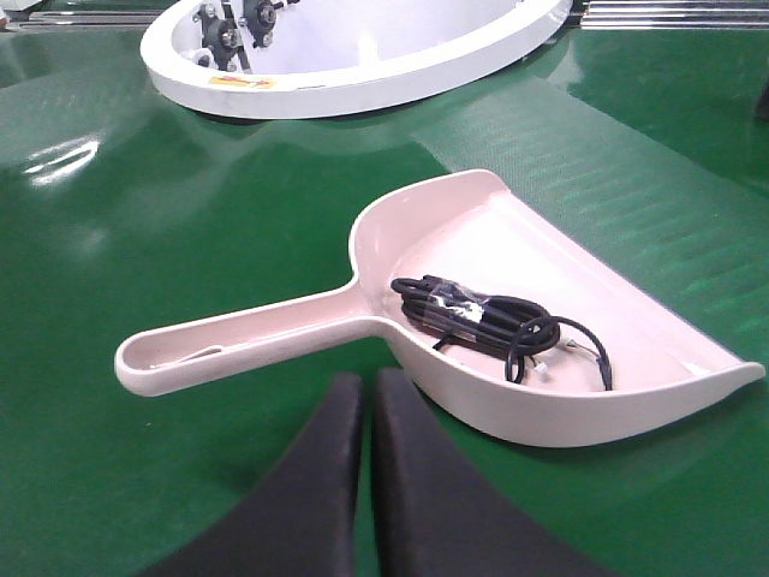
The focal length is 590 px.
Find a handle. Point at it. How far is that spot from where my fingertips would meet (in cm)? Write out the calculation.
Where the fingertips would meet: pixel (368, 410), depth ≈ 12.0 cm
Handle: pixel (159, 361), depth ≈ 27.4 cm
Forward = object depth - fingertip depth = 27.4 - 12.0 = 15.4 cm
Right of the fingertips ≈ -9.5 cm
Down from the fingertips ≈ 1.5 cm
Distance = sqrt(forward^2 + right^2 + down^2) = sqrt(15.4^2 + (-9.5)^2 + 1.5^2) = 18.2 cm
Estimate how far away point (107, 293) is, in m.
0.454
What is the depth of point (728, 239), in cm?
38.9
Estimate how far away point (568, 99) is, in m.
0.562
